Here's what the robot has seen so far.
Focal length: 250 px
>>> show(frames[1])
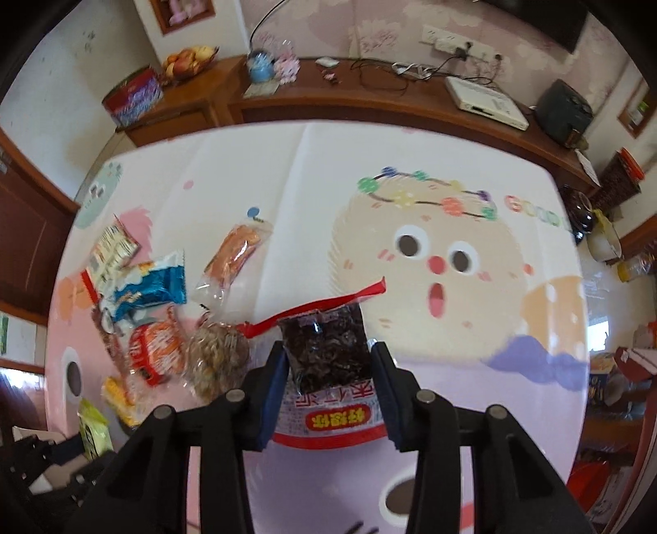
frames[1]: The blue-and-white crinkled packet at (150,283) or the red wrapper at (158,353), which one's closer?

red wrapper

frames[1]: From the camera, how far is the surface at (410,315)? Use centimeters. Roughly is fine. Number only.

17

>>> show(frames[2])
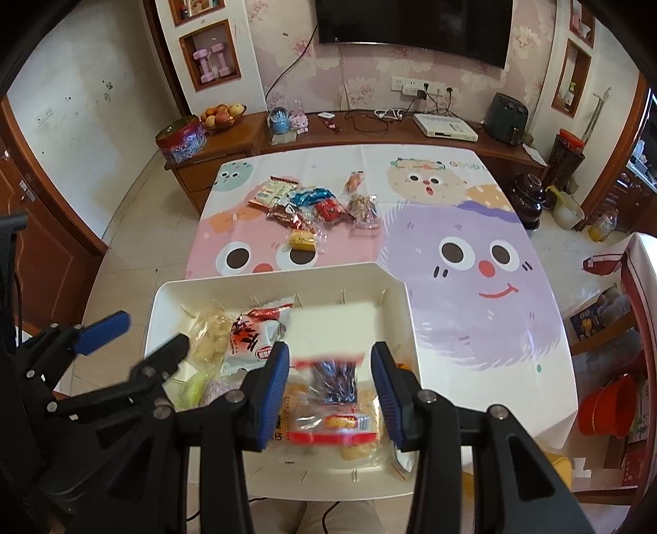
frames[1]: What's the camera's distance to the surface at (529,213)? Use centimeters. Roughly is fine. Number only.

19

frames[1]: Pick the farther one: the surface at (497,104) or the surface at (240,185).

surface at (497,104)

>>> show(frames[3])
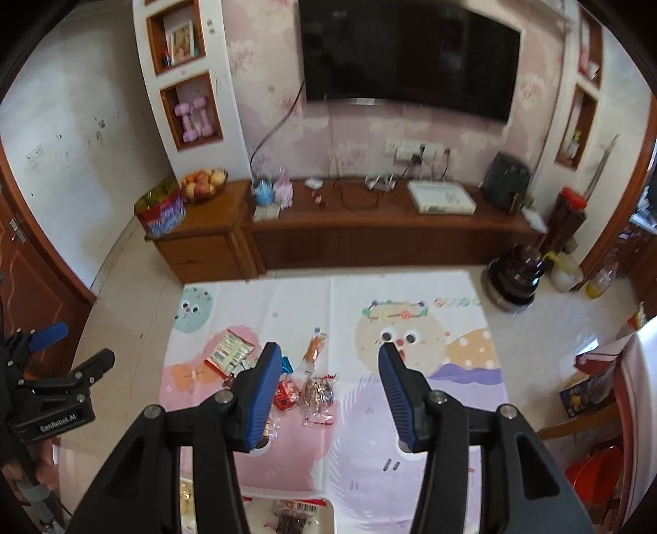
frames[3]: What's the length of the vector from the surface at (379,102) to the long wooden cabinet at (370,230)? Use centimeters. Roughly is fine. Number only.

64

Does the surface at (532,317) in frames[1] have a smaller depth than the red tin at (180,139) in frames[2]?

yes

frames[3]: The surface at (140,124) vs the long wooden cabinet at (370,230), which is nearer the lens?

long wooden cabinet at (370,230)

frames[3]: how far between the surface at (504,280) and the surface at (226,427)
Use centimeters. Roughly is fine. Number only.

144

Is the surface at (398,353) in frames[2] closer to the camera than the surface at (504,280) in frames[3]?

yes

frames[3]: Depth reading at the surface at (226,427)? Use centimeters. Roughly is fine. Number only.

7

